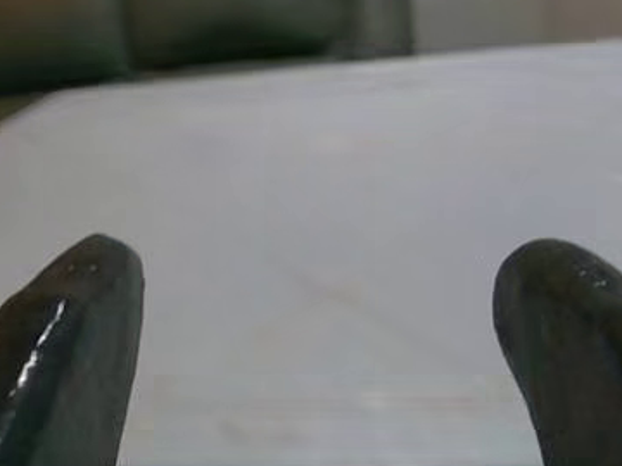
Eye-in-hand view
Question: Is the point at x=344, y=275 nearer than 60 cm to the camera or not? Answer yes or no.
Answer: Yes

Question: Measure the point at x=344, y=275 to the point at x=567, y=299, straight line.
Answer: Approximately 26.2 cm

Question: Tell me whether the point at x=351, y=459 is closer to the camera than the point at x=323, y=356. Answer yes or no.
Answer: Yes

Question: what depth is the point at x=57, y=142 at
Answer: Approximately 69.3 cm

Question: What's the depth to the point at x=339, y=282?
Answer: Approximately 34.0 cm

